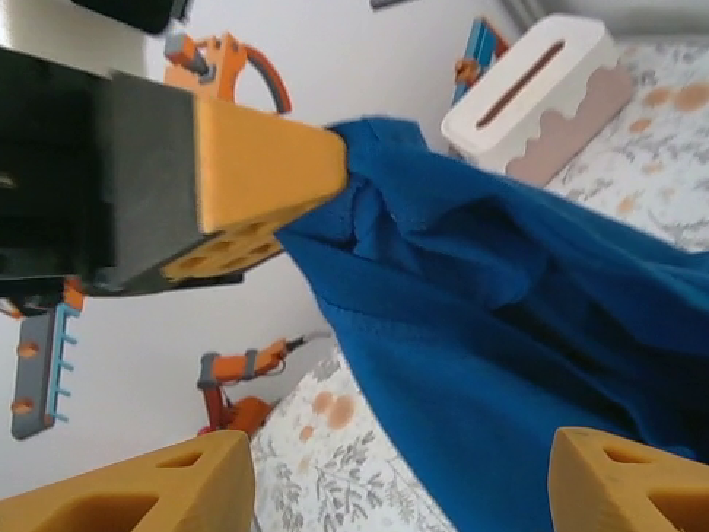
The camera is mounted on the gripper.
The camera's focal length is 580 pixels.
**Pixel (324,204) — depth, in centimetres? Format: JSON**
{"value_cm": 16.0}

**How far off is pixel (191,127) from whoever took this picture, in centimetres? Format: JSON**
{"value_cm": 14.7}

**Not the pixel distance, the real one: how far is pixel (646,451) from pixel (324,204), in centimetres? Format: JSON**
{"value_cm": 10.4}

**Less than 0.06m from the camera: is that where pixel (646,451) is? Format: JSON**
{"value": false}

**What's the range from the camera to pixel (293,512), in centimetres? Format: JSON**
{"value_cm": 61.5}

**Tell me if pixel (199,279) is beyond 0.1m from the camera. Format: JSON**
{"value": true}

